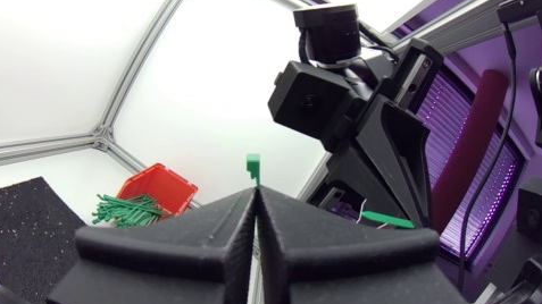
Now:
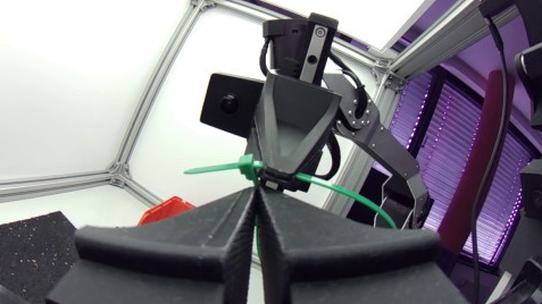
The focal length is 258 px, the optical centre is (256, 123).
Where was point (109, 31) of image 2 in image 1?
out of view
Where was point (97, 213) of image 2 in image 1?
[79, 178]
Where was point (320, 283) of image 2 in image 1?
on the gripper
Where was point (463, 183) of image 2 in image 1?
[444, 174]
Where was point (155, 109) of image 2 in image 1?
[143, 72]
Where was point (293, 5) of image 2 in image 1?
out of view
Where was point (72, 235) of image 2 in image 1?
[53, 202]
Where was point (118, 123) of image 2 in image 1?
[105, 85]
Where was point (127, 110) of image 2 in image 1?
[115, 72]
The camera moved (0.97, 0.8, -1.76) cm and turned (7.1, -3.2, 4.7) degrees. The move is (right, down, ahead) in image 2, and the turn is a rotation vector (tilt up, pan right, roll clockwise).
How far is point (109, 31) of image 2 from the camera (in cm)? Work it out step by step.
Same point in image 1: out of view, so can't triangulate
Estimated depth ~ 57.3 cm
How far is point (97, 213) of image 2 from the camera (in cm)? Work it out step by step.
Same point in image 1: (79, 178)
Lens distortion: too large to triangulate
Estimated depth ~ 58.8 cm
